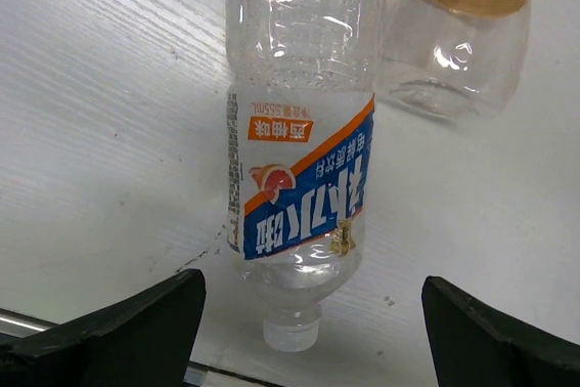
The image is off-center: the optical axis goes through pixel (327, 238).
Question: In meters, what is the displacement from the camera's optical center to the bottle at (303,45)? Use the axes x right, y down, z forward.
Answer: (-0.009, -0.074, 0.154)

